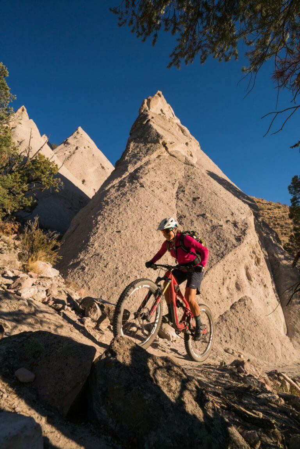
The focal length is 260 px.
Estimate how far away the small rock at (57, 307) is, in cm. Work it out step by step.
Edge pixels: (50, 306), (64, 306)
Physical span ~ 22.8 cm
Span in the image = 64 - 50 = 14 px
Distance from the camera = focal length * physical span / span in the image = 260 * 22.8 / 14 = 423.4 cm
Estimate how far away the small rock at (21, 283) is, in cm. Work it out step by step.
Edge pixels: (9, 286), (33, 280)
Physical span ~ 41.1 cm
Span in the image = sqrt((33 - 9)**2 + (286 - 280)**2) = 25 px
Distance from the camera = focal length * physical span / span in the image = 260 * 41.1 / 25 = 427.4 cm
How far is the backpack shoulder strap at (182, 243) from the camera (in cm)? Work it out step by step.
Edge pixels: (181, 232), (186, 252)
Physical span ~ 35.9 cm
Span in the image = sqrt((186 - 181)**2 + (252 - 232)**2) = 21 px
Distance from the camera = focal length * physical span / span in the image = 260 * 35.9 / 21 = 444.5 cm
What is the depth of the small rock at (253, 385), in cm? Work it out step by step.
Edge pixels: (244, 377), (265, 391)
Physical span ~ 40.9 cm
Span in the image = sqrt((265 - 244)**2 + (391 - 377)**2) = 25 px
Distance from the camera = focal length * physical span / span in the image = 260 * 40.9 / 25 = 425.4 cm
